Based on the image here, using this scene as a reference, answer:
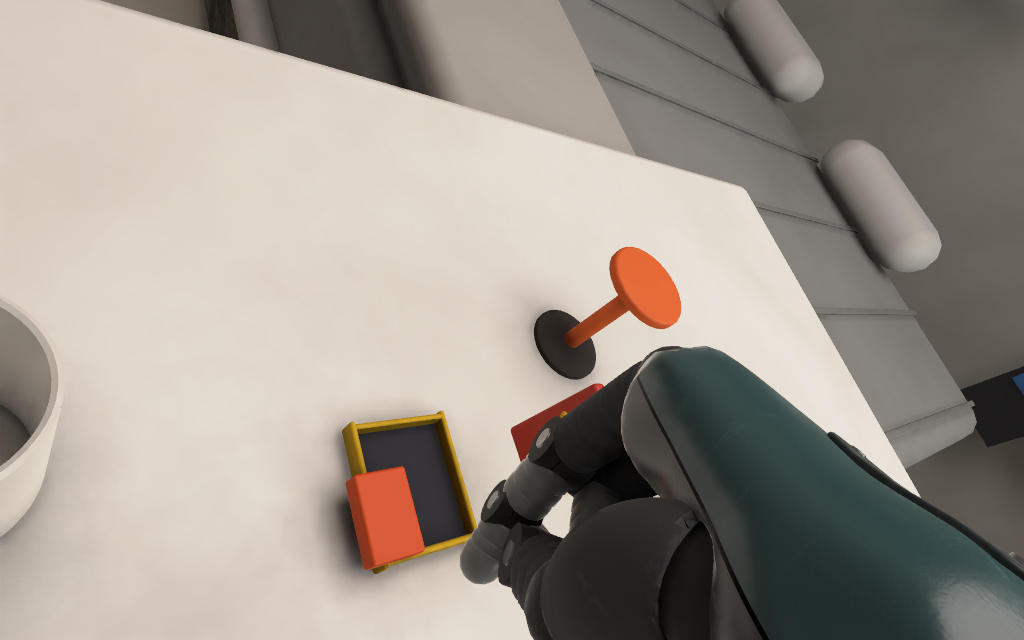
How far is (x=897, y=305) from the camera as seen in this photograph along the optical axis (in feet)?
5.60

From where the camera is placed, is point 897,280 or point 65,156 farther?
point 897,280

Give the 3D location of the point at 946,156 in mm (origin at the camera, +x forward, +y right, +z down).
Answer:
(2247, 1655, -623)

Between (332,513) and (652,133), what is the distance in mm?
1114

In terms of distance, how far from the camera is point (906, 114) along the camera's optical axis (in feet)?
7.70

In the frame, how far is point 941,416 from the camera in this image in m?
1.44

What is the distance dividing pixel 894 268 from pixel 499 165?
62.56 inches

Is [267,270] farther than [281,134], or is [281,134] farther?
[281,134]

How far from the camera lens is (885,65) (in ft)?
7.88

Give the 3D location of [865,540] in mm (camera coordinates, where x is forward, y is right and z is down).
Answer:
(72, 43, 27)

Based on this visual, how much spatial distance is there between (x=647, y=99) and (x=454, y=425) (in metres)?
1.12

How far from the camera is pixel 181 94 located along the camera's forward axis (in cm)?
44.1

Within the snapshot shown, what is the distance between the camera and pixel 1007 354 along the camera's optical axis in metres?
2.11

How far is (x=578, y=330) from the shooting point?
0.53 metres

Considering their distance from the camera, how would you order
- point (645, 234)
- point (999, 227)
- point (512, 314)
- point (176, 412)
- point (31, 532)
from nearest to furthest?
1. point (31, 532)
2. point (176, 412)
3. point (512, 314)
4. point (645, 234)
5. point (999, 227)

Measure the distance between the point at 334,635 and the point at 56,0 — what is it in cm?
46.8

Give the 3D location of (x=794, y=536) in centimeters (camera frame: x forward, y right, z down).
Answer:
(7.7, 3.7, 2.8)

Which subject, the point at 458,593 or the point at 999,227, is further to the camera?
the point at 999,227

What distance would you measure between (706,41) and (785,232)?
2.671ft

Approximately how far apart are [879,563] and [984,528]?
9.151 ft

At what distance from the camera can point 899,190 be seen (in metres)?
1.74

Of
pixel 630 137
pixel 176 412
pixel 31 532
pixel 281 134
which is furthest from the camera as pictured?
pixel 630 137

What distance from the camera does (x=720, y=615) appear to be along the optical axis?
7.9 cm
